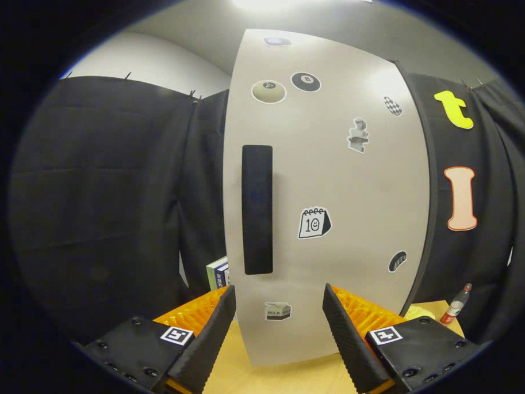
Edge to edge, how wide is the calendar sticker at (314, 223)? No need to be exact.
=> approximately 40 mm
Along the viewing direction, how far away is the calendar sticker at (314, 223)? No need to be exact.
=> approximately 228 mm
